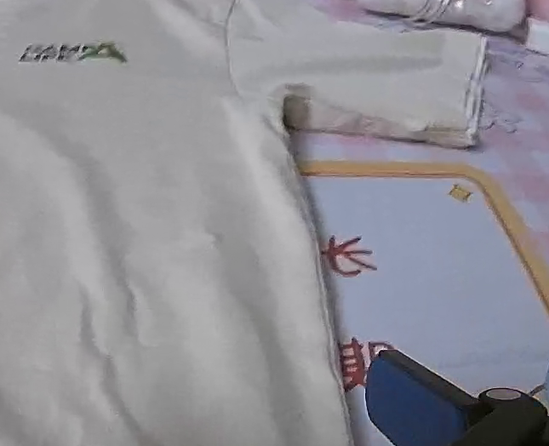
**How far apart are the surface at [91, 155] and the surface at [105, 294] in real space, point to point? Answer in a sentence.**
Taking depth into account, the surface at [91, 155] and the surface at [105, 294] are 4.1 in apart.

**7 in — is the surface at [42, 300] closer than that to the camera? Yes or no?**
no

**Need depth of the surface at [91, 155] from the camera. Answer in a sentence.**
The distance between the lens and the surface at [91, 155] is 13.0 in.

